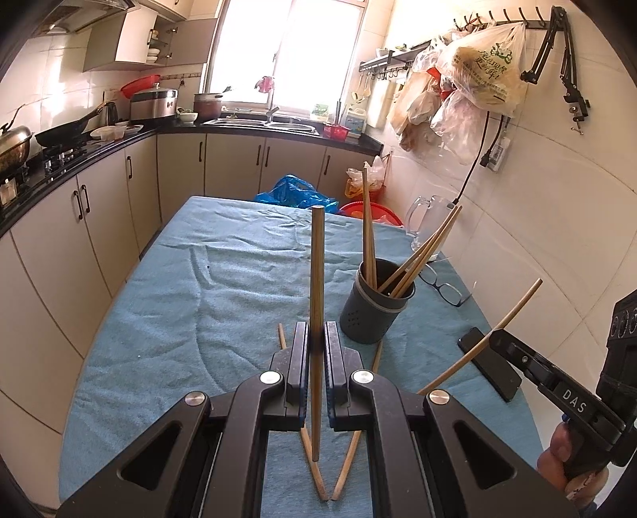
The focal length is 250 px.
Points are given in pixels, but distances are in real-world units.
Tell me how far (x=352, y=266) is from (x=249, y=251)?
0.205m

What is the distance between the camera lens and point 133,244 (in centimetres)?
115.4

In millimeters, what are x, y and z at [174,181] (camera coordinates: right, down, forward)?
(-933, -550, 1349)

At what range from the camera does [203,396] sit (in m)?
0.065

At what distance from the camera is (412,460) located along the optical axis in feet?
0.137

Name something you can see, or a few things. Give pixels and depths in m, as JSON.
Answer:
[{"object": "blue tablecloth", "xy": [179, 319], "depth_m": 0.294}]

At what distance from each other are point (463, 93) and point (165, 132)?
60.57 inches

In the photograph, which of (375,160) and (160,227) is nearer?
(375,160)

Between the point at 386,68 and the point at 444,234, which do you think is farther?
the point at 386,68

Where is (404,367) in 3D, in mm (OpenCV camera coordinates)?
(128, 148, 321)

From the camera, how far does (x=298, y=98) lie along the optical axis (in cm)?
163.4

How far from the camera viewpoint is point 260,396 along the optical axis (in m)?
0.069

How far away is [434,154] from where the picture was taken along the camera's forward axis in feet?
2.827

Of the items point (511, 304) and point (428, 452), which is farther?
point (511, 304)

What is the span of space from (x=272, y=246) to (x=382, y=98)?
142.5 cm

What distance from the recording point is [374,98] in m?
1.431

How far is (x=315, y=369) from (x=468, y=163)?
798 millimetres

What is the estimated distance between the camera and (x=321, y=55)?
141.5cm
